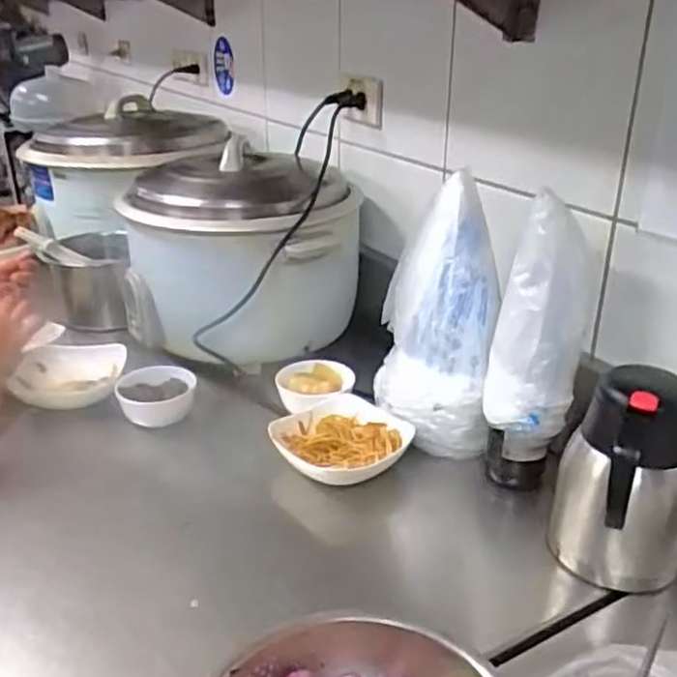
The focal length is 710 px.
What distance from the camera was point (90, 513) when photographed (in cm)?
82.9

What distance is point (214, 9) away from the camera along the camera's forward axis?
1546 millimetres

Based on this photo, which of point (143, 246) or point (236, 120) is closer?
point (143, 246)

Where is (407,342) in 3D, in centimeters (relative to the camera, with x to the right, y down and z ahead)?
(8.8, 0.6, 90.7)

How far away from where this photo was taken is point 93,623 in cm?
65.9

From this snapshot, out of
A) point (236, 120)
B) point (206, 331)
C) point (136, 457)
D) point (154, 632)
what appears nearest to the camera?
point (154, 632)

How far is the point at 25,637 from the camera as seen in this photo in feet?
2.074

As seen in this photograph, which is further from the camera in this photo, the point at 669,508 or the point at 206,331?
the point at 206,331

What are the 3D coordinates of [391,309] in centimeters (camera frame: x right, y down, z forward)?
(7.0, -3.9, 94.9)

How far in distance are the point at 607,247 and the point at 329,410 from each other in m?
0.398

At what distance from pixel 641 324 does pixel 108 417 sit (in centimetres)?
68.9

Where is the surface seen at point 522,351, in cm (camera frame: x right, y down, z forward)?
(20.0, 1.4, 77.1)

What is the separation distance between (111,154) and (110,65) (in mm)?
1482

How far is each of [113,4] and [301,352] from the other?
1.693 meters

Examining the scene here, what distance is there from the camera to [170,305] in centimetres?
109.3

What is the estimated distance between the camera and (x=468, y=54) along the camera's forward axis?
3.174ft

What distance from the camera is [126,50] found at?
96.05 inches

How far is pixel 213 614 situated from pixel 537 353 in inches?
16.62

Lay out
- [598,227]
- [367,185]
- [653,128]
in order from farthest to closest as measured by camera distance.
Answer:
[367,185] → [598,227] → [653,128]

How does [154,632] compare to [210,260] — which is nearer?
[154,632]

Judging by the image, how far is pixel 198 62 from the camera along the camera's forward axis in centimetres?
186.2

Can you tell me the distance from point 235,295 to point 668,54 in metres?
0.615

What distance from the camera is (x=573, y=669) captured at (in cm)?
41.0
